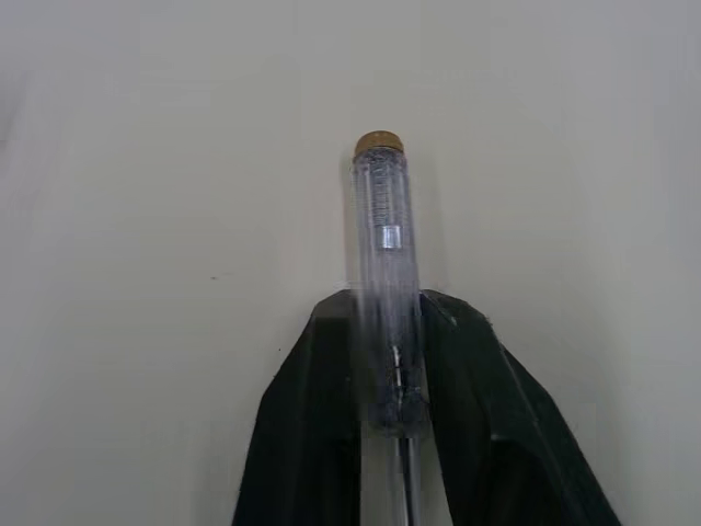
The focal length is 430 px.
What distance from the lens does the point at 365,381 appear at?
87mm

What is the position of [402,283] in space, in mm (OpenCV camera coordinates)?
(11, 4, 93)

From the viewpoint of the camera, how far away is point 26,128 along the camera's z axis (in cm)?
12.1

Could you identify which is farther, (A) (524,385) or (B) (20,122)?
(B) (20,122)

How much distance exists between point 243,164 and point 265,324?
0.149ft

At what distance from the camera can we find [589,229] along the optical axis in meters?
0.114

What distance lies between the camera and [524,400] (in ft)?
0.209

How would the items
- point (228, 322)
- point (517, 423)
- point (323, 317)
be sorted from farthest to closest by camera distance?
1. point (228, 322)
2. point (323, 317)
3. point (517, 423)

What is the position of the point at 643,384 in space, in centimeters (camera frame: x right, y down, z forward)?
(6.7, 2.7, 9.9)

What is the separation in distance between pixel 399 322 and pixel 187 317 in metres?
0.052

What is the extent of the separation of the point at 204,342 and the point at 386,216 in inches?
2.07

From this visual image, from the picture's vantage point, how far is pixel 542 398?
0.216 feet

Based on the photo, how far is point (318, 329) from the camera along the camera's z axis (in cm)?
7.9

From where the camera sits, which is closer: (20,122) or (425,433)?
(425,433)

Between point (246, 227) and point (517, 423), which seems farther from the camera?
point (246, 227)

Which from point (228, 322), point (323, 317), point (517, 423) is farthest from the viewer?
point (228, 322)

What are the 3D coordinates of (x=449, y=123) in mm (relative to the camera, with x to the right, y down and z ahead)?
(28, -41, 124)

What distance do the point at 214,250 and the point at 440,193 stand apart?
6.2cm

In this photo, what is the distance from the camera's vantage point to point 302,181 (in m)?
0.117

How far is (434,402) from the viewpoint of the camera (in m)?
0.081

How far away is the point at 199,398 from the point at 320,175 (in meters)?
0.064

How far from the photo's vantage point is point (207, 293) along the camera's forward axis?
0.351ft

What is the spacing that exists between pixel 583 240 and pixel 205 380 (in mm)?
102
